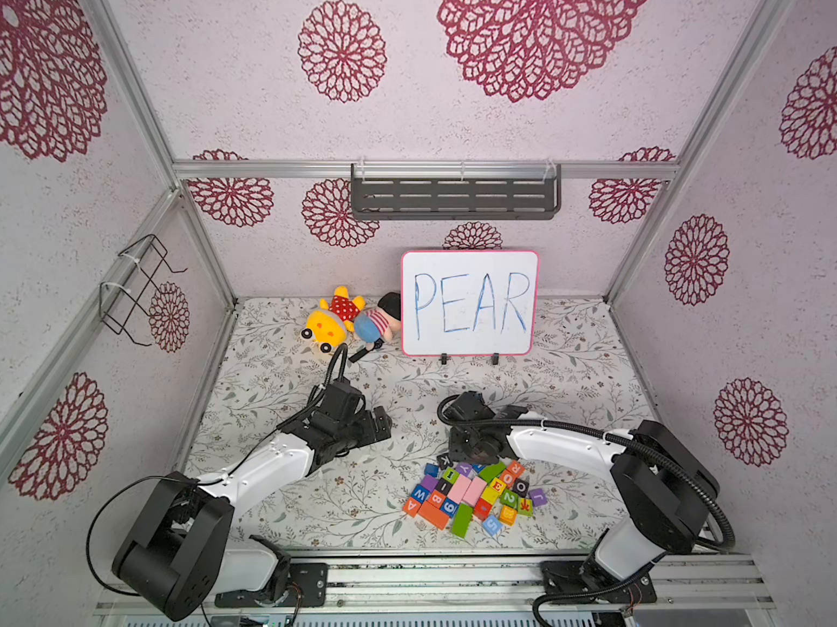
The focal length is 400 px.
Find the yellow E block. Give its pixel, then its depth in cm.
(491, 493), 84.6 cm
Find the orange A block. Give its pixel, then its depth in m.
(411, 506), 0.836 m
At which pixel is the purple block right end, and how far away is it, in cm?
(538, 496), 85.1 cm
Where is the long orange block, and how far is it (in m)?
(431, 513), 0.834 m
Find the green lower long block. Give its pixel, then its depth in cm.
(462, 520), 83.2 cm
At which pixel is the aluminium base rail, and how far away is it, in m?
(691, 582), 0.771 m
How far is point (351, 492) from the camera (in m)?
0.870
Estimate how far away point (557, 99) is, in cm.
85.2
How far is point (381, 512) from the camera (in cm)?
84.7
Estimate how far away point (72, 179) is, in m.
0.683
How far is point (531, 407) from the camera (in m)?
1.000
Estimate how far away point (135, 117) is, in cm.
83.5
